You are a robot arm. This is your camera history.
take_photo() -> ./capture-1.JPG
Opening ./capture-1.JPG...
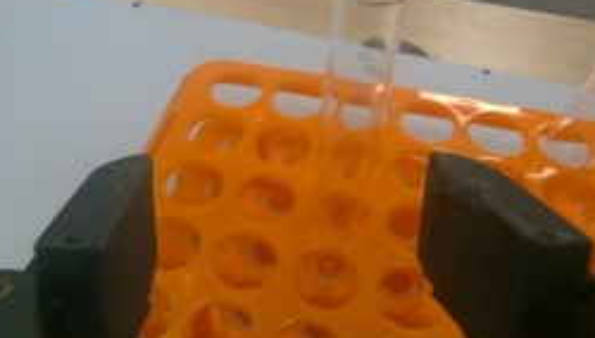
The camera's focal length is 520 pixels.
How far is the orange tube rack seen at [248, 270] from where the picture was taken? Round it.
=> 14 centimetres
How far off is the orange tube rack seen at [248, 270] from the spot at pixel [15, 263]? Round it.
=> 11 centimetres
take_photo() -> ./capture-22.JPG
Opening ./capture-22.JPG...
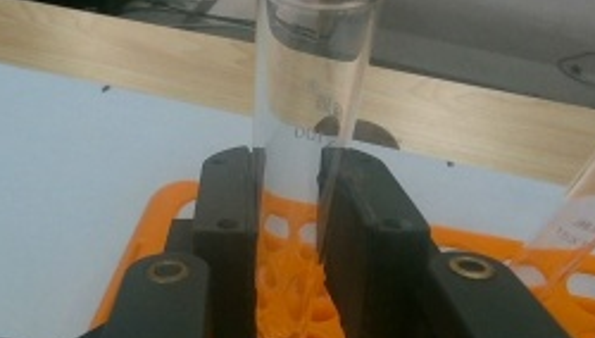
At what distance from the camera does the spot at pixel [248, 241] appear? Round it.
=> 8 centimetres
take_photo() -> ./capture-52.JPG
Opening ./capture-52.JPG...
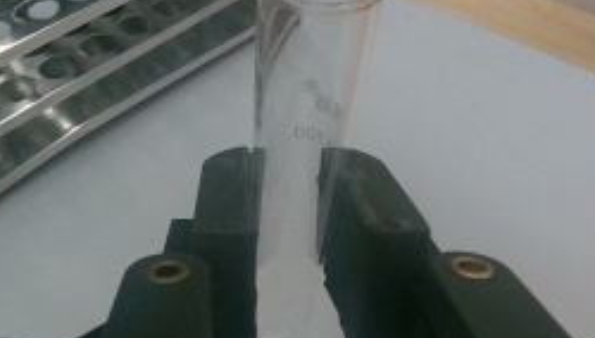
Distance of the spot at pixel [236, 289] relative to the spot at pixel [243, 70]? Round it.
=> 25 centimetres
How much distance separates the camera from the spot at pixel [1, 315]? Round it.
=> 20 centimetres
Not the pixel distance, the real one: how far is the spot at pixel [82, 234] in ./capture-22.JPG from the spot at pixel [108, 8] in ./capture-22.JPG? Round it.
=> 143 centimetres
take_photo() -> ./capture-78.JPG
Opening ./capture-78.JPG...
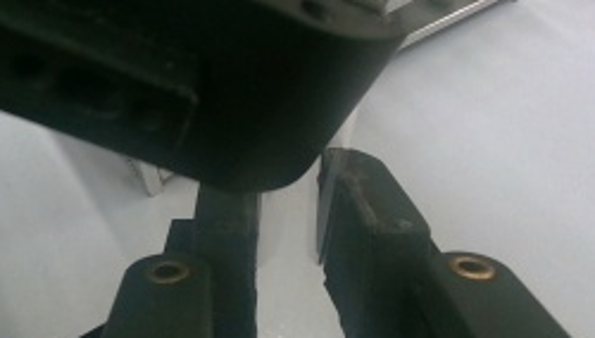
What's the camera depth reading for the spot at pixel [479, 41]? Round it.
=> 29 centimetres
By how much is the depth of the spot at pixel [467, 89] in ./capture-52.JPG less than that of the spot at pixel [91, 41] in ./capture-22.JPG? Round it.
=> 7 centimetres
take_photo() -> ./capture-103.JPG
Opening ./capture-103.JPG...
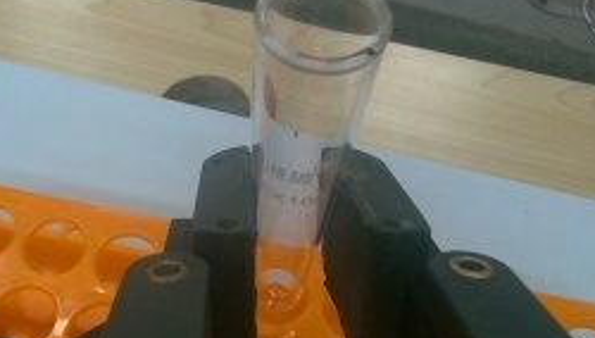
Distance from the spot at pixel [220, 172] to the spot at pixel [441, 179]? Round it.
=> 17 centimetres
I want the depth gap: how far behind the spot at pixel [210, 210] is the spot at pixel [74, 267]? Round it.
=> 6 centimetres
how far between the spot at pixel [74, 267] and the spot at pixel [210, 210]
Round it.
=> 8 centimetres
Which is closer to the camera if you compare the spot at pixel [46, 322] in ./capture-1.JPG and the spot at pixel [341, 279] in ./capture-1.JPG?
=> The spot at pixel [46, 322] in ./capture-1.JPG
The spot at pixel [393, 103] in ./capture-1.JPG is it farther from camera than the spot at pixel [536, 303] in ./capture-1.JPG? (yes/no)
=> Yes
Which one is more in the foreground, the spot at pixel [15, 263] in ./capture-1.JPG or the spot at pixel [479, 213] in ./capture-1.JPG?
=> The spot at pixel [479, 213] in ./capture-1.JPG
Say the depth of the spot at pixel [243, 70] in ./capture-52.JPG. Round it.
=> 31 centimetres
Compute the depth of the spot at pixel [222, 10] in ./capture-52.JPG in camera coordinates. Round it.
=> 30 centimetres
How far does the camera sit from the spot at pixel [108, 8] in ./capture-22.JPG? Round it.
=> 149 centimetres
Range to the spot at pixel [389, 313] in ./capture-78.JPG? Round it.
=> 8 centimetres
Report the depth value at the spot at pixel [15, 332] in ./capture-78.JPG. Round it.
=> 18 centimetres
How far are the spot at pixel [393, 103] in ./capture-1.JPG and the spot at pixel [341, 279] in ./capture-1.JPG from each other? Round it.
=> 7 centimetres
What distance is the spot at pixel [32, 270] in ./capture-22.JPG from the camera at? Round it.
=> 22 centimetres
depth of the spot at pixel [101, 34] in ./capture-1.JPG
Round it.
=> 29 centimetres
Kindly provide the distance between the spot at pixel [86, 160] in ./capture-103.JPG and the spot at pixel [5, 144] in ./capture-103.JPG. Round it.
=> 4 centimetres
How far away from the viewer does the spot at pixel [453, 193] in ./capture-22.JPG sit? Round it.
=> 27 centimetres
